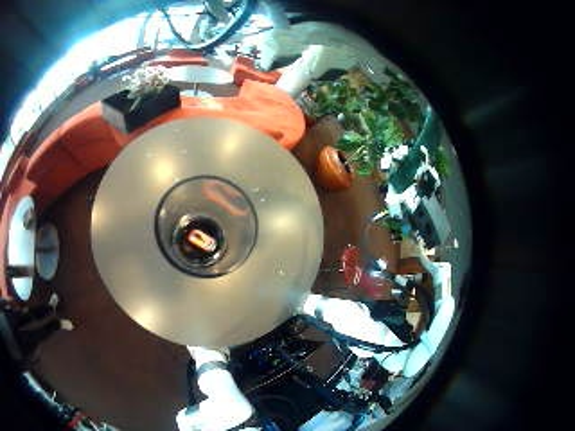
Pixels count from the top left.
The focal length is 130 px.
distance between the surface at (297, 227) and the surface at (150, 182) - 54.8 centimetres
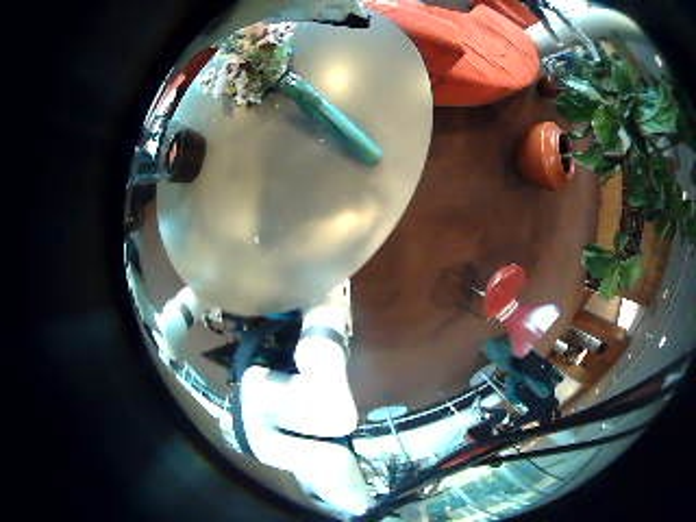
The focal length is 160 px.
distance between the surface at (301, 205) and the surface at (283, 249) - 9.4 centimetres
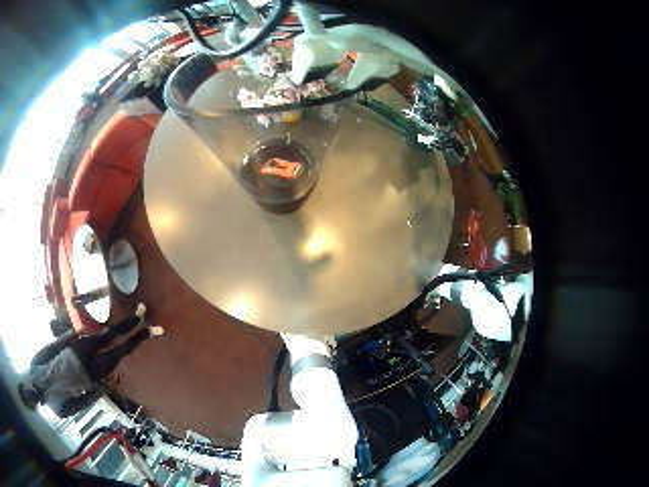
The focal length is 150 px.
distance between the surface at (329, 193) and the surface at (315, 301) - 22.4 centimetres
